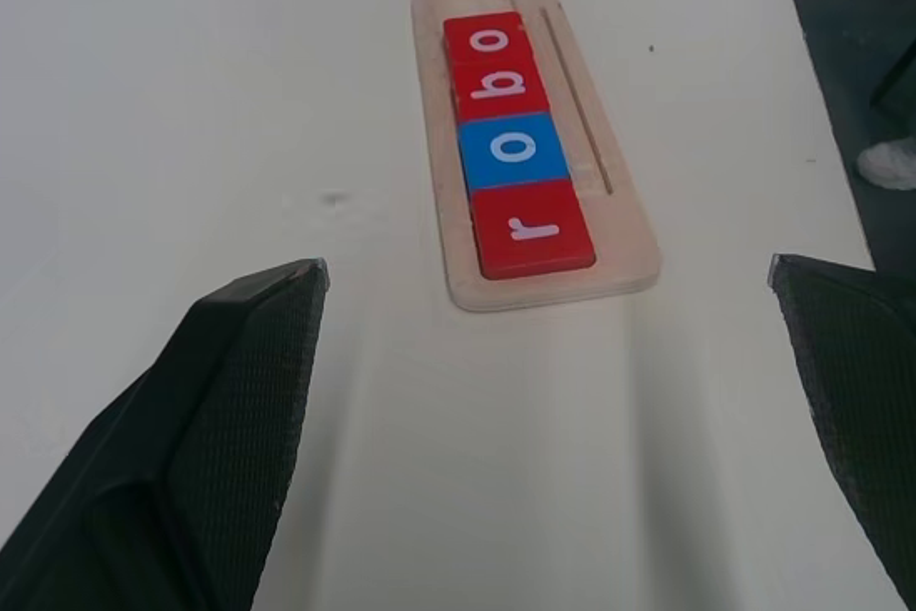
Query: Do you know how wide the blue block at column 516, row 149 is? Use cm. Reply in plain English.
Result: The span of the blue block at column 516, row 149 from edge to edge is 3.2cm.
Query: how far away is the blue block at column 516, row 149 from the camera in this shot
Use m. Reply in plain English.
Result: Relative to the camera, the blue block at column 516, row 149 sits at a depth of 0.214m.
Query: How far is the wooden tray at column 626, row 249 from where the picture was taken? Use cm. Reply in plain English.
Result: The depth of the wooden tray at column 626, row 249 is 19.3cm.
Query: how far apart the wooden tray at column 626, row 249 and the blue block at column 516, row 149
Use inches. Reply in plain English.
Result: A straight line from the wooden tray at column 626, row 249 to the blue block at column 516, row 149 would be 1.9in long.
